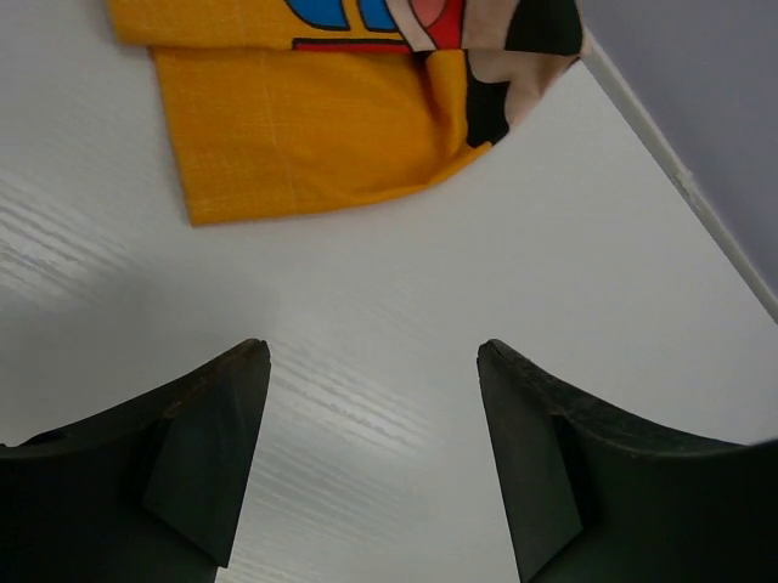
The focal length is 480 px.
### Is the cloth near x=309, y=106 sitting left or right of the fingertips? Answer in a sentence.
The side of the gripper that the cloth is on is the left.

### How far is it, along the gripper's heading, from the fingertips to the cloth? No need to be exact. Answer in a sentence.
For the fingertips to be even with the cloth, the arm must advance 14 cm.

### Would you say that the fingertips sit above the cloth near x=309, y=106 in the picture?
No.

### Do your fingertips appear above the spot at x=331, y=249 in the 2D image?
No.

